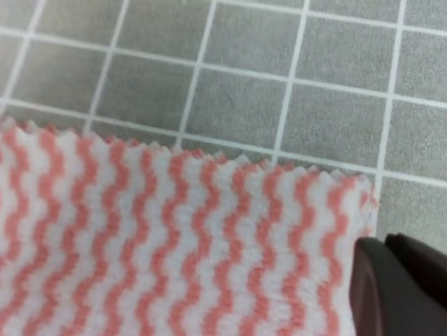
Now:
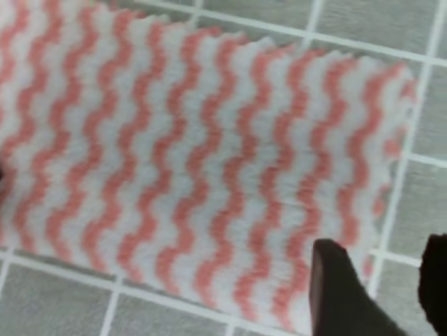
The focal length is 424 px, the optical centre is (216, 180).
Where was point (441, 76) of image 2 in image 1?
[391, 186]
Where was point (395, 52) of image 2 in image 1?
[350, 164]
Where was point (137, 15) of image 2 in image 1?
[130, 144]
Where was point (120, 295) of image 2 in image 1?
out of view
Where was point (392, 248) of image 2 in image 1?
out of view
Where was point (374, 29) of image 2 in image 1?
[331, 147]
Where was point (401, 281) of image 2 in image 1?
out of view
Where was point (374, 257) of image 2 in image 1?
out of view
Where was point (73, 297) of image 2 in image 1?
out of view
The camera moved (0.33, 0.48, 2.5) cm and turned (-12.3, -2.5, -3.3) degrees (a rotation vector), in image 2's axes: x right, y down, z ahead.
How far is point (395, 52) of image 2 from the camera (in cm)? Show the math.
Match in image 1: (350, 164)
Lens distortion: small
Without the rotation = (350, 164) rotated by (12.3, 2.5, 3.3) degrees = (379, 79)
Parallax in y = 79 - 52 = 27 px
Pixels from centre = 79 - 180 = -101 px
Depth = (focal length * move down - pixels from centre * move ahead) / parallax = (424 * 0.48 - (-101) * 2.5) / 27 = (203.52 - (-252.5)) / 27 = 456.02 / 27 = 16.9 cm
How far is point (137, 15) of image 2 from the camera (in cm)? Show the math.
Match in image 1: (130, 144)
Lens distortion: small
Without the rotation = (130, 144) rotated by (12.3, 2.5, 3.3) degrees = (151, 45)
Parallax in y = 45 - 15 = 30 px
Pixels from centre = 45 - 180 = -135 px
Depth = (focal length * move down - pixels from centre * move ahead) / parallax = (424 * 0.48 - (-135) * 2.5) / 30 = (203.52 - (-337.5)) / 30 = 541.02 / 30 = 18.0 cm
